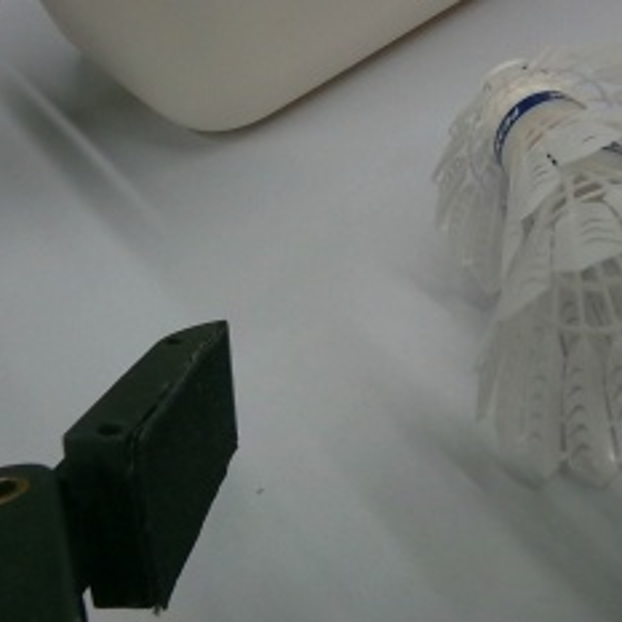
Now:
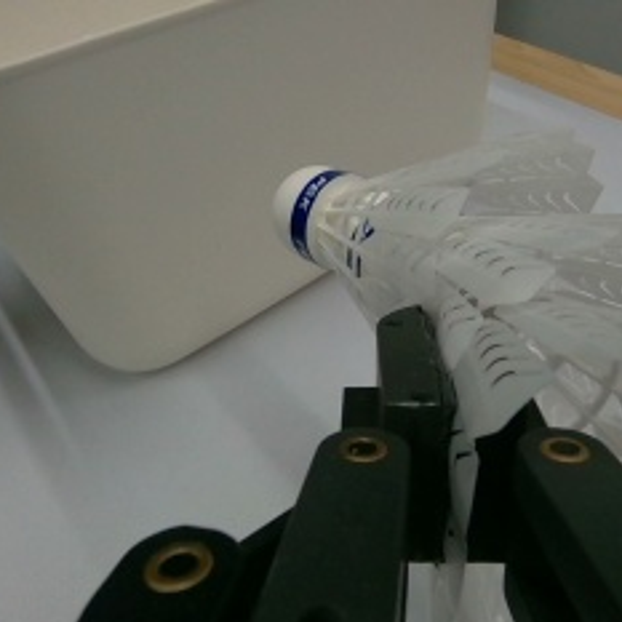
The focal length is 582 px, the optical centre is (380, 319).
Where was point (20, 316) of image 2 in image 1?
[76, 109]
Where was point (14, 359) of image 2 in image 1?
[74, 146]
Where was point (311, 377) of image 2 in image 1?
[437, 122]
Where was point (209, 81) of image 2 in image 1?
out of view
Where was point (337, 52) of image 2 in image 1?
out of view
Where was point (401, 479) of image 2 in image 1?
on the gripper
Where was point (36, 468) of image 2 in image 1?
[111, 241]
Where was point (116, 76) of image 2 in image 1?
out of view
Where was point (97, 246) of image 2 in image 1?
out of view
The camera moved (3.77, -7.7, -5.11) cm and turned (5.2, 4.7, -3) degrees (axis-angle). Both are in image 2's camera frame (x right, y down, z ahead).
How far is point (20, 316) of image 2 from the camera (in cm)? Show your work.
In image 1: (76, 109)
Lens distortion: small
Corrected for the turn = (76, 109) rotated by (-5.2, -4.7, 3) degrees = (33, 142)
Disparity in y = 142 - 316 = -174 px
Pixels from centre = 142 - 319 = -177 px
Depth = (focal length × move down - pixels from centre × move ahead) / disparity = (582 × (-7.7) - (-177) × (-5.11)) / (-174) = (-4481.4 - 904.47) / (-174) = -5385.87 / (-174) = 31.0 cm
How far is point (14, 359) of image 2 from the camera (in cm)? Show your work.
In image 1: (74, 146)
Lens distortion: small
Corrected for the turn = (74, 146) rotated by (-5.2, -4.7, 3) degrees = (27, 178)
Disparity in y = 178 - 359 = -181 px
Pixels from centre = 178 - 319 = -141 px
Depth = (focal length × move down - pixels from centre × move ahead) / disparity = (582 × (-7.7) - (-141) × (-5.11)) / (-181) = (-4481.4 - 720.51) / (-181) = -5201.91 / (-181) = 28.7 cm
